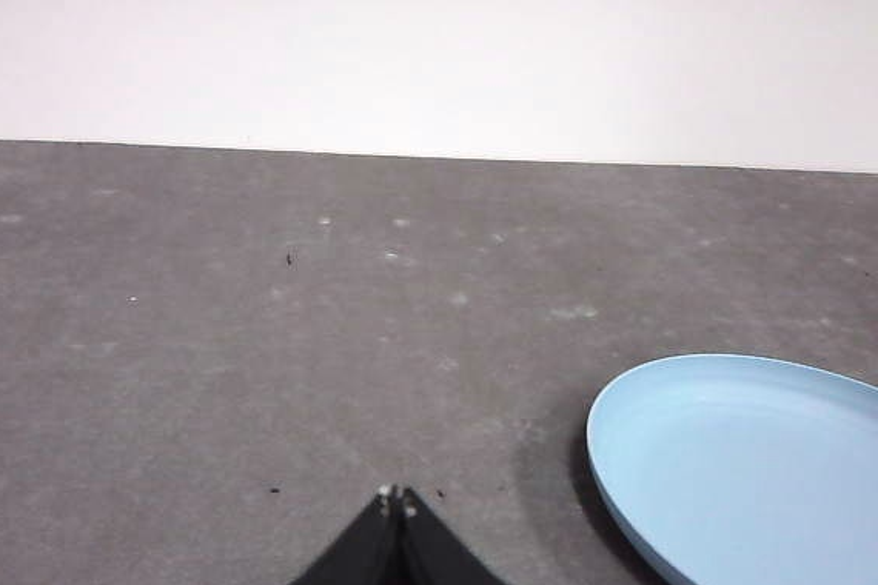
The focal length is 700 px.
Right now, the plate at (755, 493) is 24.9 cm from the gripper tips.
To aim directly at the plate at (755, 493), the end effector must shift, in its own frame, down.
